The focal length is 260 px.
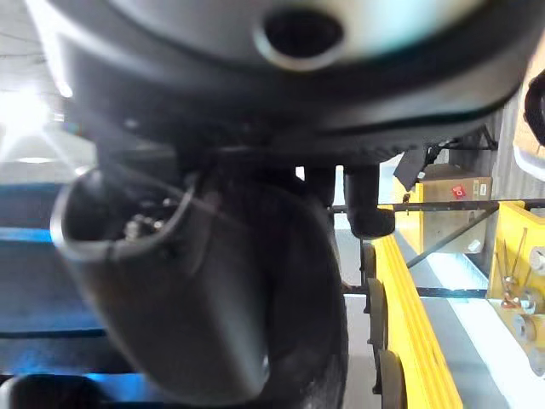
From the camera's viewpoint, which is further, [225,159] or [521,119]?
[521,119]

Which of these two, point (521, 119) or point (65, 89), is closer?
point (65, 89)

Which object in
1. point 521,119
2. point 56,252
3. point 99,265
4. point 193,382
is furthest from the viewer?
point 521,119

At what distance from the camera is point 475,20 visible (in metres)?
0.04

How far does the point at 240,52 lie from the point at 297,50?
11 mm

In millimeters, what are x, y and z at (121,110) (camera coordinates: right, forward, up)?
(-34, 56, 21)

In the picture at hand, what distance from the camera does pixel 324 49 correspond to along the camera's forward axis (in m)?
0.05

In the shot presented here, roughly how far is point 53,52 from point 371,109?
0.215 ft

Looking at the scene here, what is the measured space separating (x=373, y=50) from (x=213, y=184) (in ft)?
0.14

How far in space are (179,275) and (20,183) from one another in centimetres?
8.5

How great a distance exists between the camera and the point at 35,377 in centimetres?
12.1

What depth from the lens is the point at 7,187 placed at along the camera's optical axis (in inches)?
3.68

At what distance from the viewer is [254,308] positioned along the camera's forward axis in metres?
0.07

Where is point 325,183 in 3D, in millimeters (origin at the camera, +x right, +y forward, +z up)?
(24, 127, 13)

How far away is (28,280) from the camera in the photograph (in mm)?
98

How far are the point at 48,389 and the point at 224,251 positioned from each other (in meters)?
0.14

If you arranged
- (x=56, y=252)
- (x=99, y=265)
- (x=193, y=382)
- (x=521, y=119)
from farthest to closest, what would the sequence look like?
(x=521, y=119), (x=56, y=252), (x=193, y=382), (x=99, y=265)

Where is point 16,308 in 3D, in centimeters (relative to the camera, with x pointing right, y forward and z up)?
(-10.6, 10.2, -4.0)

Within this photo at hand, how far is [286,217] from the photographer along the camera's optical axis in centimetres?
8.3

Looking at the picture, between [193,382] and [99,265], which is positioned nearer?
[99,265]

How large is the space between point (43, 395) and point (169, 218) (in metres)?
0.14

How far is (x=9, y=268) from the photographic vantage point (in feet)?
0.31

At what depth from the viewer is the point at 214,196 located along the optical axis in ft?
0.20
